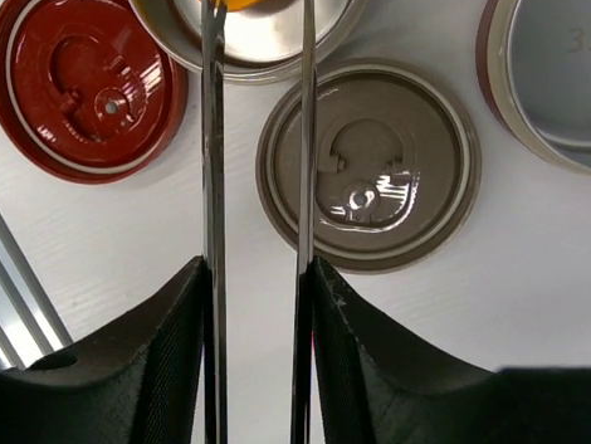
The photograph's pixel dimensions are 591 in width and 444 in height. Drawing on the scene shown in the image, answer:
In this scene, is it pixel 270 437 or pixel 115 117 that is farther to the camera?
pixel 270 437

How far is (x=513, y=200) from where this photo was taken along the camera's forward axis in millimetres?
273

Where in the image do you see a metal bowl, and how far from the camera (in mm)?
(590, 30), 234 mm

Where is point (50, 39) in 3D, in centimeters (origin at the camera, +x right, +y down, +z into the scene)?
(-13.8, -10.3, 26.5)

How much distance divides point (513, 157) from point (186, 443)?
0.743 ft

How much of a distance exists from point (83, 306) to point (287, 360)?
0.468ft

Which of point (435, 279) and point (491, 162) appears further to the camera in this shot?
point (435, 279)

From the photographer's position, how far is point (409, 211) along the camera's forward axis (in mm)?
275

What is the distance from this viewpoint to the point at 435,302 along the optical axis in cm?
29.8

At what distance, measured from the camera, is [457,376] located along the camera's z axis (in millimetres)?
68

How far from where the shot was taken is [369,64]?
0.827ft

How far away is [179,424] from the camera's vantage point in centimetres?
9.3

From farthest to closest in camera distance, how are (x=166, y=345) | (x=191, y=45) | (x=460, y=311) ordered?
(x=460, y=311), (x=191, y=45), (x=166, y=345)

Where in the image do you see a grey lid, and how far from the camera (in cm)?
[370, 162], 27.1 cm

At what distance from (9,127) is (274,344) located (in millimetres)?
208

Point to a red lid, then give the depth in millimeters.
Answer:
(83,74), 273 millimeters

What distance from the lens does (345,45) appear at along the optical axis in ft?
0.842

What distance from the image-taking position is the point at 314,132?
26.4 cm

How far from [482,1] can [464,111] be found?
0.054 metres

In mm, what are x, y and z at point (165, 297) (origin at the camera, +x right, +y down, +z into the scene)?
(-28, 16, 107)
